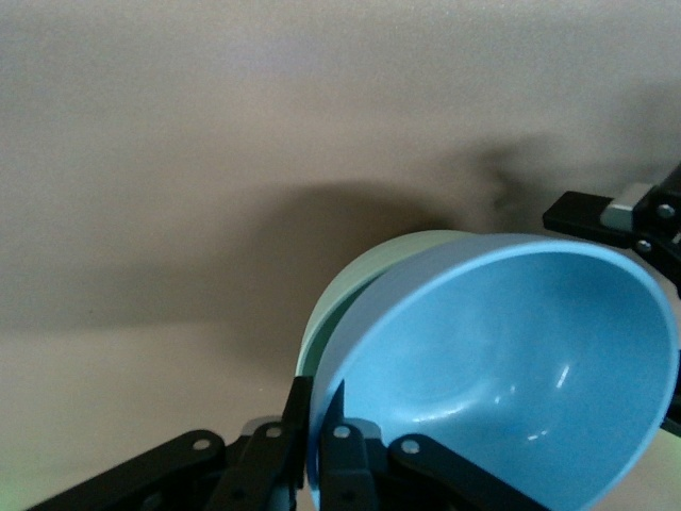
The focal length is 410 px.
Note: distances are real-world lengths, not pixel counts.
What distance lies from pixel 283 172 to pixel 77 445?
0.227m

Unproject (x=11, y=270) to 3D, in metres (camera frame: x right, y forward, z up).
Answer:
(-0.157, 0.193, -0.005)

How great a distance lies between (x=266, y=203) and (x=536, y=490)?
165 millimetres

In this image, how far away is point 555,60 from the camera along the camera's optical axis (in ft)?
0.569

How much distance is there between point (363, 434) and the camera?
0.391 ft

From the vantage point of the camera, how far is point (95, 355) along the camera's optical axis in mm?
225

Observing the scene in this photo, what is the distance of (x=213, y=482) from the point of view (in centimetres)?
10.6

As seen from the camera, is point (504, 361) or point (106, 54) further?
point (504, 361)

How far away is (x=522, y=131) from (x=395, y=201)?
66mm

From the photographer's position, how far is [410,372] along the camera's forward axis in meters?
0.178

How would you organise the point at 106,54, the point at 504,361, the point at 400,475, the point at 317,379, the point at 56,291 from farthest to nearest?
the point at 56,291 > the point at 504,361 > the point at 106,54 > the point at 317,379 > the point at 400,475

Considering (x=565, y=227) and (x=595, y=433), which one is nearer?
(x=595, y=433)

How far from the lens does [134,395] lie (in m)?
0.245

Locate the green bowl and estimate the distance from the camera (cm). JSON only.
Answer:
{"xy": [351, 281], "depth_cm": 16.0}

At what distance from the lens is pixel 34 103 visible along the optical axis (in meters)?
0.157

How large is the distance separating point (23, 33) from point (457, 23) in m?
0.160

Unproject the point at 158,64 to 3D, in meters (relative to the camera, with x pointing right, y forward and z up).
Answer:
(-0.071, 0.156, 0.075)

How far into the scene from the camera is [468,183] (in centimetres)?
19.9
